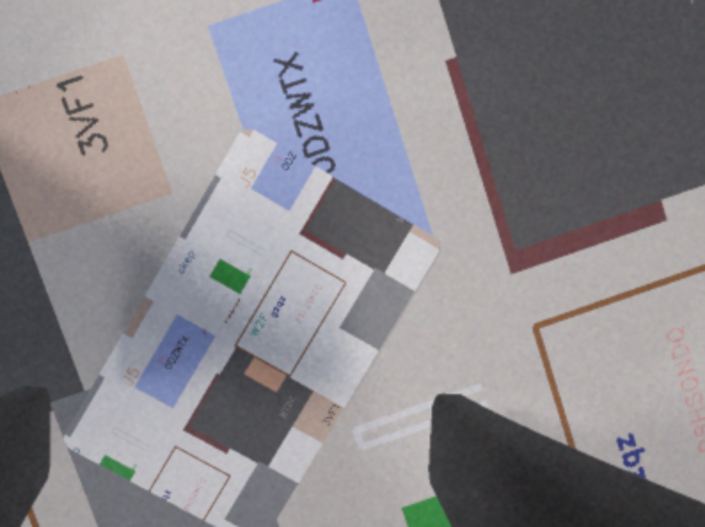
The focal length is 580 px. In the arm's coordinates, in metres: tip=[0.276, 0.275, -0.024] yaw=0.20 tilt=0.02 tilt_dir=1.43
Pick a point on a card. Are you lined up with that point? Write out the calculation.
Card: pixel (251, 338)
Going straight down, the gripper lands at: (243, 373)
Gap right in the image ≈ 0.002 m
Gap up in the image ≈ 0.008 m
Image right, in the arm's axes = (cos(yaw), sin(yaw)) = (cos(0.20), sin(0.20)) = (0.980, 0.199)
Image up, in the arm's axes = (-sin(yaw), cos(yaw)) = (-0.199, 0.980)
Move = gap right × image right + gap up × image up = 0.002 × (0.980, 0.199) + 0.008 × (-0.199, 0.980) = (0.000, 0.008) m
Target = tip + move = (0.276, 0.275) + (0.000, 0.008) = (0.276, 0.283) m
Distance to move = √(0.000² + 0.008²) = 0.008 m
Lined up (within 0.02 m)? 0.008 < 0.02, so yes
